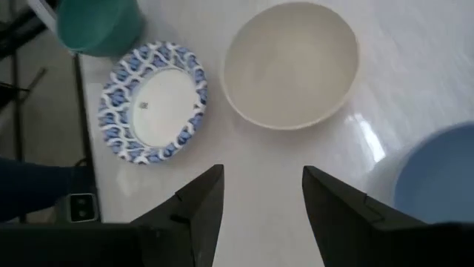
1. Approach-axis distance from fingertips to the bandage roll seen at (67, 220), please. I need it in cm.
I don't see a bandage roll.
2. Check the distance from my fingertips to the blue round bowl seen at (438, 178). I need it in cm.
From the fingertips, the distance to the blue round bowl seen at (438, 178) comes to 23.4 centimetres.
